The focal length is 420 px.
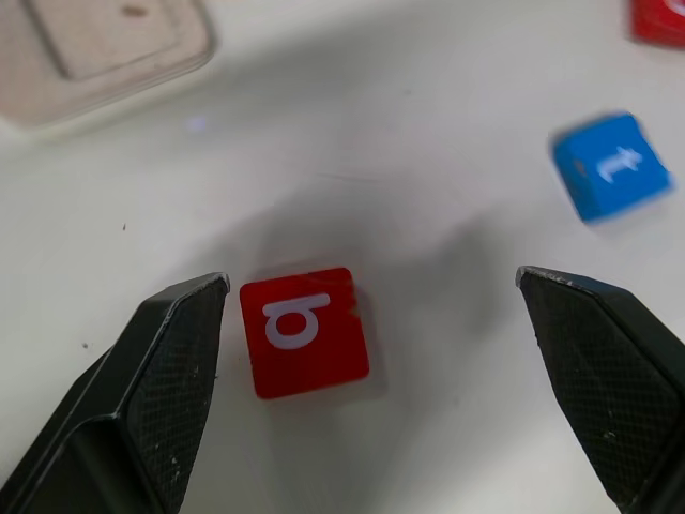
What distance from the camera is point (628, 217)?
14.5 cm

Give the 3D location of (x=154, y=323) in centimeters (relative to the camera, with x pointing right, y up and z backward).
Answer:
(-3.0, -1.1, -6.9)

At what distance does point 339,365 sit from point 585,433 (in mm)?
55

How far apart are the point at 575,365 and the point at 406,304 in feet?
0.176

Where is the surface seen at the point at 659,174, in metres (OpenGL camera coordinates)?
(0.101, 0.026, -0.131)

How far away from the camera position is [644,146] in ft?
0.435

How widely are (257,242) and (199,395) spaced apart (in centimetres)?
5.7

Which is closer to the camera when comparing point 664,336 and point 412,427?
point 664,336

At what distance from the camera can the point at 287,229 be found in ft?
0.431

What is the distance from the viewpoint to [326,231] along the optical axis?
0.132 m

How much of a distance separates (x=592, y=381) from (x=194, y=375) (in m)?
0.073

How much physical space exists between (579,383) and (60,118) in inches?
6.02

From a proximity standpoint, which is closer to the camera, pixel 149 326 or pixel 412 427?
pixel 149 326

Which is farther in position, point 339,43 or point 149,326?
point 339,43

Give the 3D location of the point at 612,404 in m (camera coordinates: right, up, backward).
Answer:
(0.047, -0.025, -0.071)

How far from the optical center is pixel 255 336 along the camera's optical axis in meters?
0.106

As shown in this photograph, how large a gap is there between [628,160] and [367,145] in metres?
0.082

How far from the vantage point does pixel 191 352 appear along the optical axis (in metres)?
0.078

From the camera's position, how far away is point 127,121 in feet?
0.429

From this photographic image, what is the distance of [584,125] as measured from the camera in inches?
5.81

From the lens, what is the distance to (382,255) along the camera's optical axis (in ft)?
0.432
